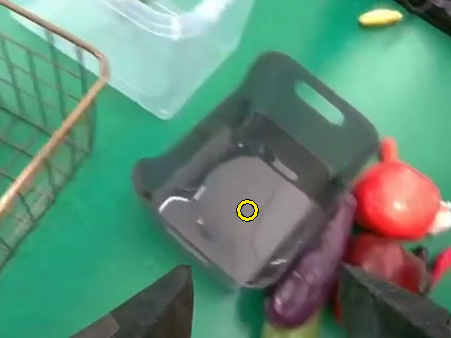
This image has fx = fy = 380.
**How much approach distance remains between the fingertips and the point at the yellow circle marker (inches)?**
10.3 in.

